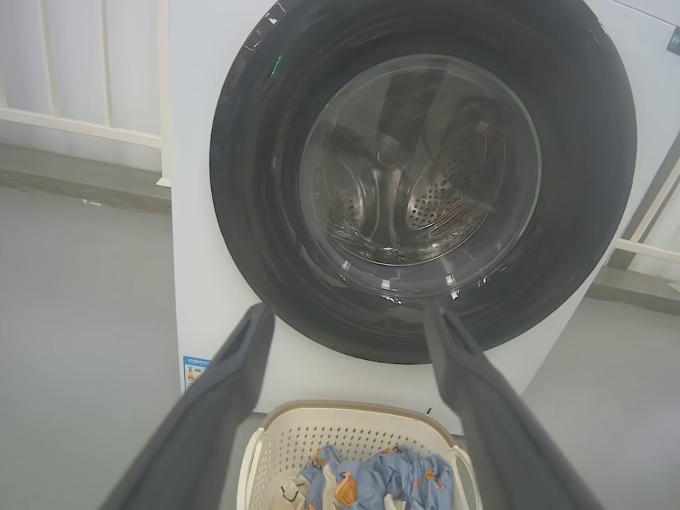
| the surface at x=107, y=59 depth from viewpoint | 120.7 centimetres. |
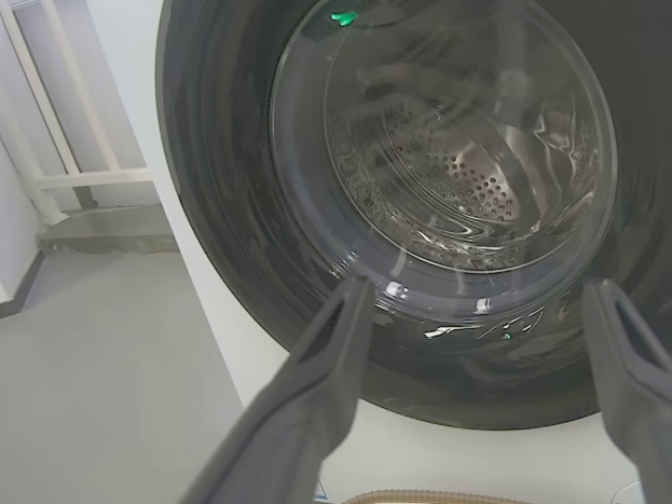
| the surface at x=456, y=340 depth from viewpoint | 46.7 centimetres. |
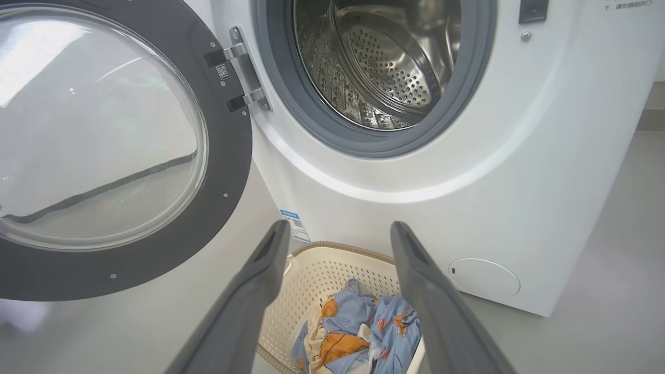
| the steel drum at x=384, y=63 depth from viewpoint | 65.2 centimetres. |
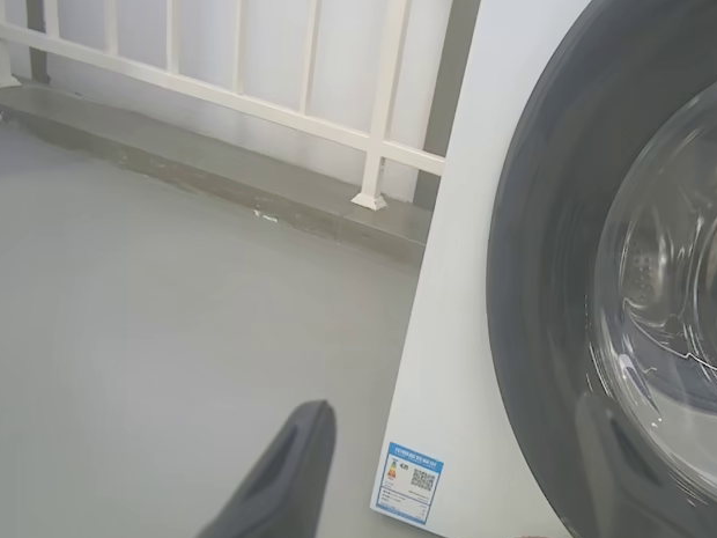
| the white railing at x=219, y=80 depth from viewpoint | 167.0 centimetres. |
